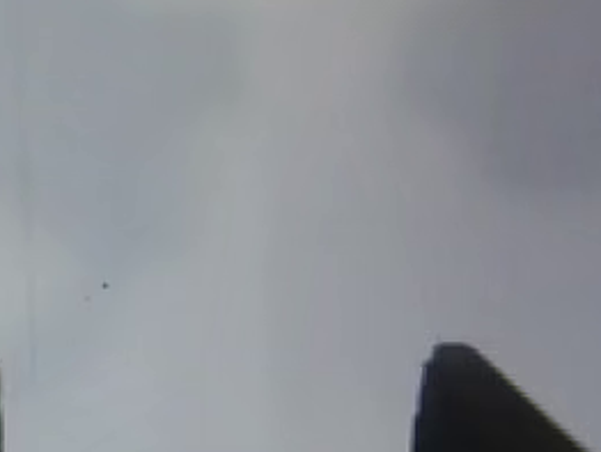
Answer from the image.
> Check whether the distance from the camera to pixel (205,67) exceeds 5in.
yes
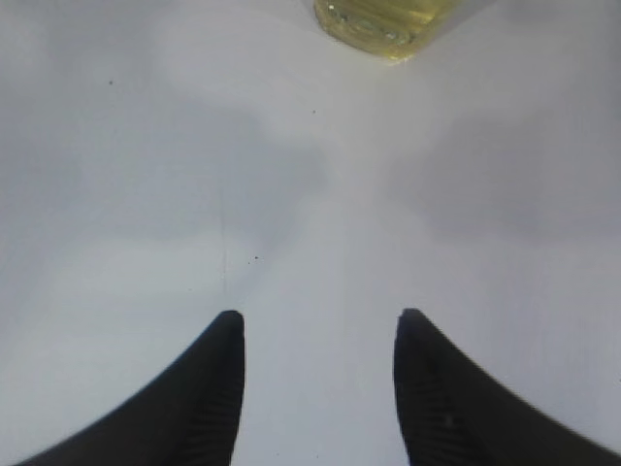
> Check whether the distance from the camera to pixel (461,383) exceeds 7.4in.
no
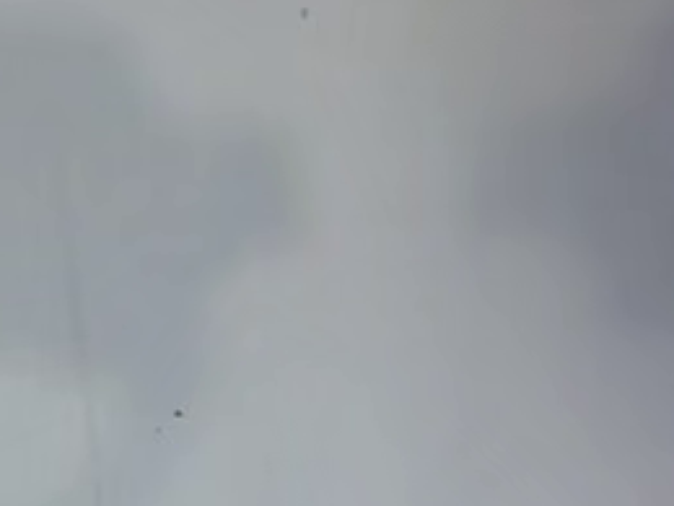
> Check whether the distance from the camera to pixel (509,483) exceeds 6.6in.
yes
